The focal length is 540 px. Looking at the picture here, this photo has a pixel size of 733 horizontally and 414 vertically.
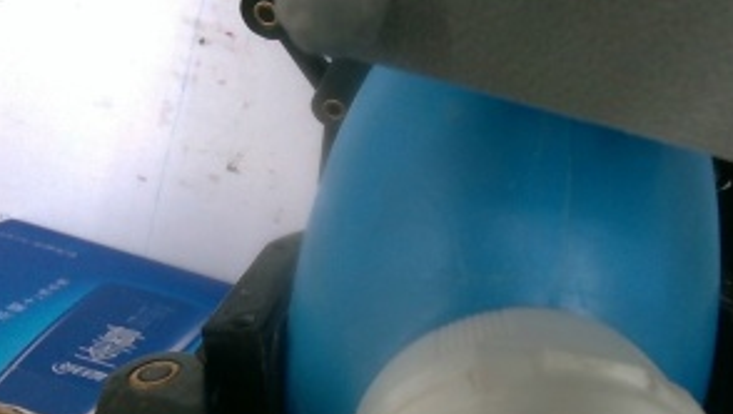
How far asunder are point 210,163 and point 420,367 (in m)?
0.312

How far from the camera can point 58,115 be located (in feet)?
1.159

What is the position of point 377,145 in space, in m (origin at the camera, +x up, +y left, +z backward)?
(0.008, -0.002, -0.074)

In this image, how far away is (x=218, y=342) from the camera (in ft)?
0.254

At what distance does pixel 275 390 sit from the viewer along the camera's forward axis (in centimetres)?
7.9

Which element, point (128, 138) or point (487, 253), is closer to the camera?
point (487, 253)

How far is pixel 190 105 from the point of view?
345 millimetres

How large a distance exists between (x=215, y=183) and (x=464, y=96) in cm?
30.4

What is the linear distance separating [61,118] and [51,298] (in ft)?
0.395

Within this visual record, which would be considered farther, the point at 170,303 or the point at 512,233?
the point at 170,303

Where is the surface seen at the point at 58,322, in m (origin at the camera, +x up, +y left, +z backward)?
(-0.057, 0.148, -0.274)

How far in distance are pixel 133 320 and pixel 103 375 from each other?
5.1cm

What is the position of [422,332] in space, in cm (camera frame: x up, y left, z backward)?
(-1.6, -0.7, -6.7)

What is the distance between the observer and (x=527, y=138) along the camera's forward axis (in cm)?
6.6

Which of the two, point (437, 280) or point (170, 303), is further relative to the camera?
point (170, 303)

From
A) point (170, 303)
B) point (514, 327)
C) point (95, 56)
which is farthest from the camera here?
point (95, 56)

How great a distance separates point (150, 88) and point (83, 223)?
0.328 feet

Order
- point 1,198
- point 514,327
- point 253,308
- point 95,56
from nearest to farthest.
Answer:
point 514,327 < point 253,308 < point 95,56 < point 1,198

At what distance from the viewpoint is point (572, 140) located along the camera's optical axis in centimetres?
6.6

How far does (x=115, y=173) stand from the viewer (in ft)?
1.175

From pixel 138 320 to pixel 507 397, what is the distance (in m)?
0.280

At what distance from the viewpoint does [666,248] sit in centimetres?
6.8

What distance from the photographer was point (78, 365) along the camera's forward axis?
246 millimetres
